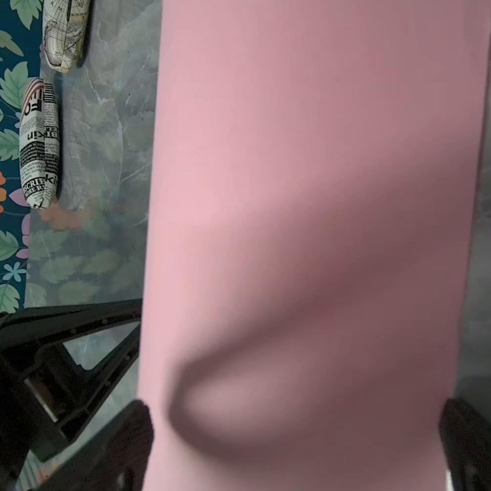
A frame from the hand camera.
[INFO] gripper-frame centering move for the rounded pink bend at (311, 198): right by 0.006 m, up by 0.054 m
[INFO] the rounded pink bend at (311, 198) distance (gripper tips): 0.059 m
